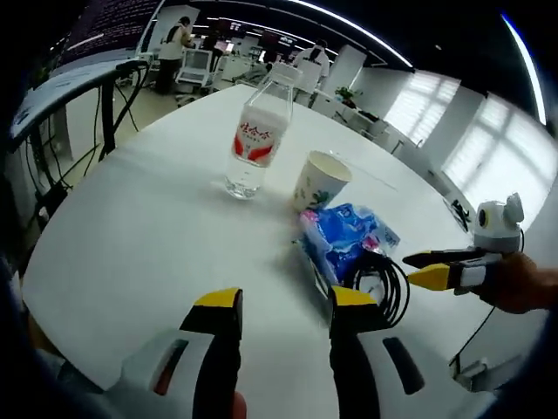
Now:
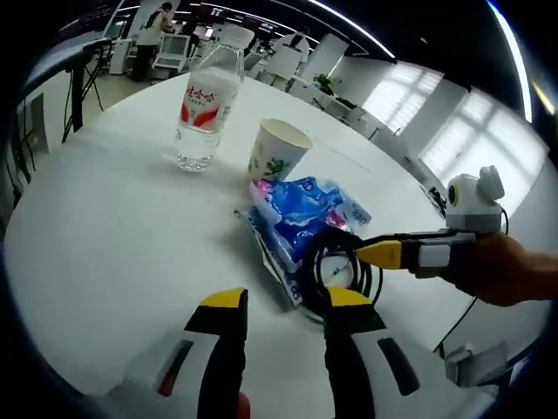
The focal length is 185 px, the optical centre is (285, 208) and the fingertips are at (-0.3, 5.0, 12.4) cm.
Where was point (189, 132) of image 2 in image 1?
[243, 164]
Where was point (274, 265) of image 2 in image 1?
[323, 286]
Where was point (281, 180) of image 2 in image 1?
[323, 208]
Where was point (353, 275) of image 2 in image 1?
[384, 292]
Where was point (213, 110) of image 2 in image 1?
[267, 147]
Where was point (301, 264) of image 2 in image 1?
[342, 283]
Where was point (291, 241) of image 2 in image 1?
[335, 264]
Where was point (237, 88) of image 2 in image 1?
[287, 125]
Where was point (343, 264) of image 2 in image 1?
[376, 282]
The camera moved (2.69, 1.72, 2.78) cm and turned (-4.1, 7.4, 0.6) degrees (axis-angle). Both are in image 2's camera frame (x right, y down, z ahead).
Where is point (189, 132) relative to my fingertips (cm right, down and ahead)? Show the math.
Same point in image 1: (243, 164)
Lens distortion: too large to triangulate
Depth ≈ 16.7 cm
Right of the camera ≈ -10.3 cm
Down from the camera ≈ -8.2 cm
Offset = (right, down, depth) − fingertips = (-10.3, -8.2, 16.7) − (-0.3, 5.0, 12.4) = (-10.0, -13.2, 4.3) cm
Between the fingers? no
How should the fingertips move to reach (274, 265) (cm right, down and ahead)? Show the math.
Same point in image 1: (323, 286)
Lens distortion: too large to triangulate
Depth ≈ 16.0 cm
Right of the camera ≈ -1.0 cm
Down from the camera ≈ 5.1 cm
Offset = (right, down, depth) − fingertips = (-1.0, 5.1, 16.0) − (-0.3, 5.0, 12.4) = (-0.7, 0.1, 3.6) cm
Between the fingers? no
